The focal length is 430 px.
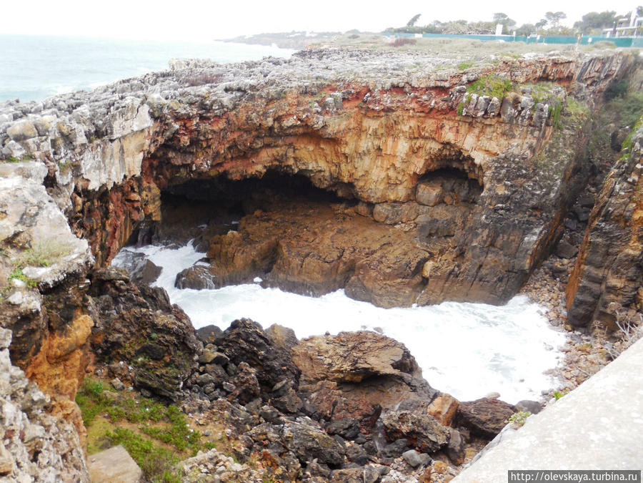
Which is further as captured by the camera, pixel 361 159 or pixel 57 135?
pixel 361 159

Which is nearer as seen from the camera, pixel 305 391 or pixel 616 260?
pixel 305 391

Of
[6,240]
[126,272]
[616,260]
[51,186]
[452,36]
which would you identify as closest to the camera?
[6,240]

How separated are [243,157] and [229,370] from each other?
1100cm

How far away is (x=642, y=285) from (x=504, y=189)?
659 centimetres

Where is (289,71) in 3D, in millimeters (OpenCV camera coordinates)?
(-1592, -8515, 21719)

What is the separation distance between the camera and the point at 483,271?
20844 millimetres

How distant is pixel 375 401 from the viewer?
14.8 metres

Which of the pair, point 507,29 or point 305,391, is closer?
point 305,391

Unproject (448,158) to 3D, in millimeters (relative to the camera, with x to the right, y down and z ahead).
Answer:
(6278, -4103, 21469)

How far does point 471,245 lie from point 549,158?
17.0 feet

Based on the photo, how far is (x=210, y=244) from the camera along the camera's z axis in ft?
74.6

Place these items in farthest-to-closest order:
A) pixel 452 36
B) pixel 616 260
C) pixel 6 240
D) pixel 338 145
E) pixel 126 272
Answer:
1. pixel 452 36
2. pixel 338 145
3. pixel 616 260
4. pixel 126 272
5. pixel 6 240

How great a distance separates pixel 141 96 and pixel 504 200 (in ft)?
52.6

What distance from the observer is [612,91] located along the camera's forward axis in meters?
33.1

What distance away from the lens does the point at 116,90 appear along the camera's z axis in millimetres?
17578

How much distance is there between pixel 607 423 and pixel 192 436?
26.2 ft

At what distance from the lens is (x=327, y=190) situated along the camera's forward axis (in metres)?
23.6

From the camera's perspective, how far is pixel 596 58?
29.5m

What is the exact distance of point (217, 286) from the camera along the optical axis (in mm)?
21203

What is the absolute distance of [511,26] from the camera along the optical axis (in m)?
55.2

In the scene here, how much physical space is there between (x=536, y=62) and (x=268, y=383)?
2031cm

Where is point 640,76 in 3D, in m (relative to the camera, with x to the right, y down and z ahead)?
(25.12, -12.94, 34.16)
